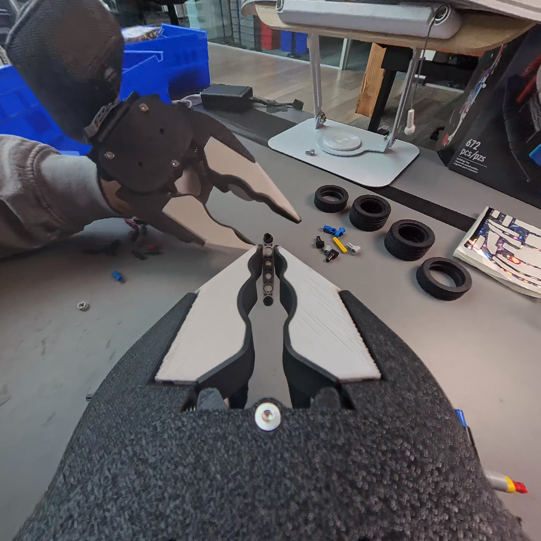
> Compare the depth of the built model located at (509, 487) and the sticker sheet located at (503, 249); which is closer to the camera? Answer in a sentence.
It looks like the built model is nearer.
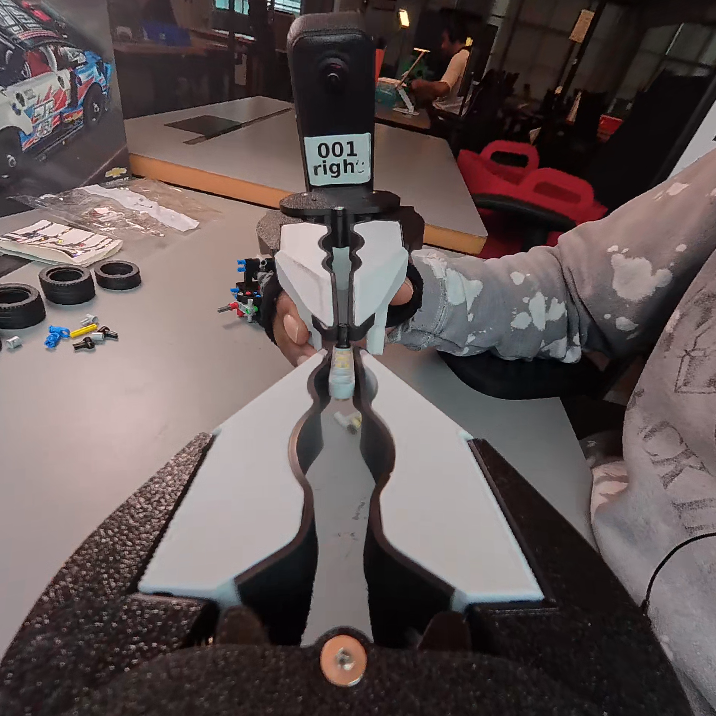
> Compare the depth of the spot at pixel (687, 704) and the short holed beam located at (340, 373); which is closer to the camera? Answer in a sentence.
It looks like the spot at pixel (687, 704) is nearer.
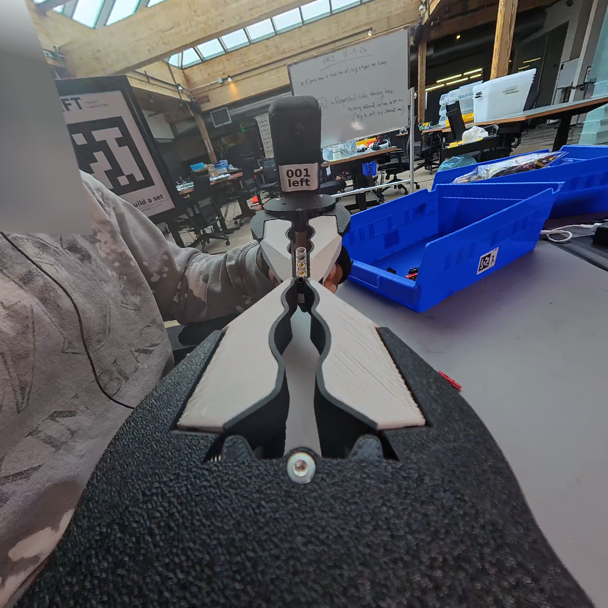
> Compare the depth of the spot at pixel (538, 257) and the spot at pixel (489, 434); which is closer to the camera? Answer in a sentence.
It looks like the spot at pixel (489, 434) is nearer.
